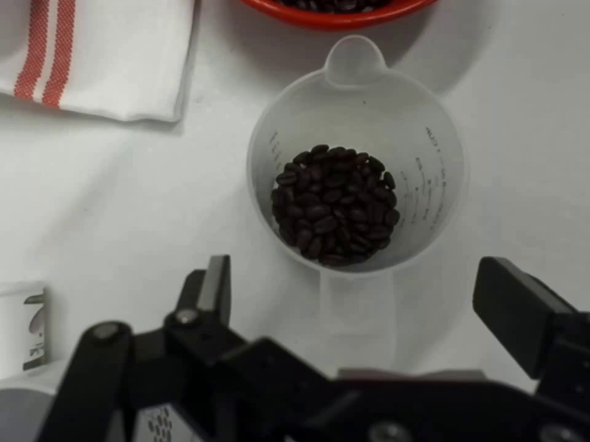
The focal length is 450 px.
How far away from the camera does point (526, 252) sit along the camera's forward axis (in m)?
0.254

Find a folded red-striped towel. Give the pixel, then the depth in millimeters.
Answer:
(118, 67), 263 millimeters

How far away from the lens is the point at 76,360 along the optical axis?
9.6 centimetres

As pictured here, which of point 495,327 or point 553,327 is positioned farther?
point 495,327

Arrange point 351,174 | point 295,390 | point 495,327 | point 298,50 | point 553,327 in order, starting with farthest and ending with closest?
point 298,50
point 351,174
point 495,327
point 553,327
point 295,390

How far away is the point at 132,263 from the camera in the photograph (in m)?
0.255

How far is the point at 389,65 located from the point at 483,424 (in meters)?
0.228

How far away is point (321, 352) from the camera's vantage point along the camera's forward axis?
9.68 inches

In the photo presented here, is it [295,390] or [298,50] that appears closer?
[295,390]

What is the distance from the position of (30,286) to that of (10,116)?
0.114 m

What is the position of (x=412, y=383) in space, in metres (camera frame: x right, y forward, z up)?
(0.025, 0.099, -0.035)

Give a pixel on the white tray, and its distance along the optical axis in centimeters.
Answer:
(566,140), 26.4 centimeters

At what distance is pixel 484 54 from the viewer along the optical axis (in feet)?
0.897

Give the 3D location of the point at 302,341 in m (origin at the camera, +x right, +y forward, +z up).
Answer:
(0.004, 0.247, -0.066)

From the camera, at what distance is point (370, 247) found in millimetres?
239

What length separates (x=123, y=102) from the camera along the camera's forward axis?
0.856ft

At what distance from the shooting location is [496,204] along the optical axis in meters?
0.259

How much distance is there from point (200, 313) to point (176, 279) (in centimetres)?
14.5

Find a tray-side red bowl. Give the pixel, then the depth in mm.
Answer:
(342, 21), 226 mm

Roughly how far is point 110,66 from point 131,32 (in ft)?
0.080

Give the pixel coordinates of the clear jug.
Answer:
(357, 120)
